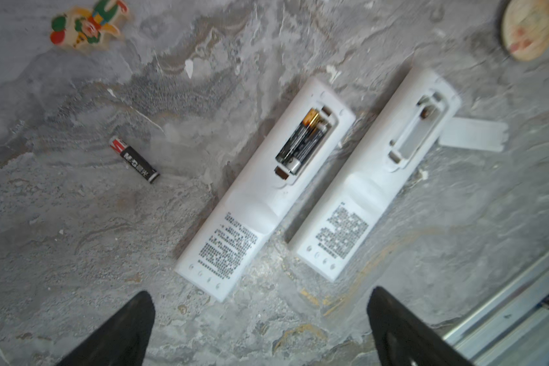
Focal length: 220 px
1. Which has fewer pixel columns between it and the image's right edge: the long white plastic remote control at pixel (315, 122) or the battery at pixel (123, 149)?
the long white plastic remote control
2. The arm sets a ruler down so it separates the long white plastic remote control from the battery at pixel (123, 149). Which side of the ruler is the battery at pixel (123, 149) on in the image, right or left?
left
